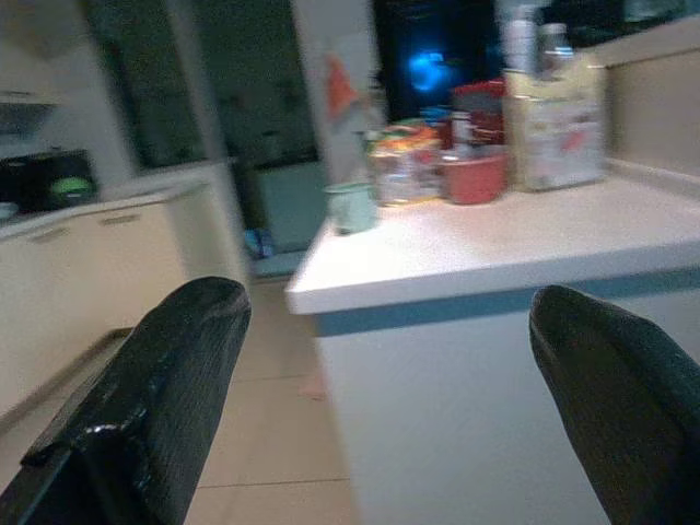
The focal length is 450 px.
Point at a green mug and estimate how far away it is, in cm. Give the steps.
Location: (351, 201)
Endpoints: (329, 212), (374, 203)
Apparent size = sqrt((374 - 329)^2 + (212 - 203)^2) = 46 px
Actual size: about 7.5 cm
Distance = focal length * actual size / apparent size = 450 * 7.5 / 46 = 73.4 cm
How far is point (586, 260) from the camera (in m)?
0.48
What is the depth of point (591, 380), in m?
0.08
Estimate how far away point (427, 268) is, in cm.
53.0
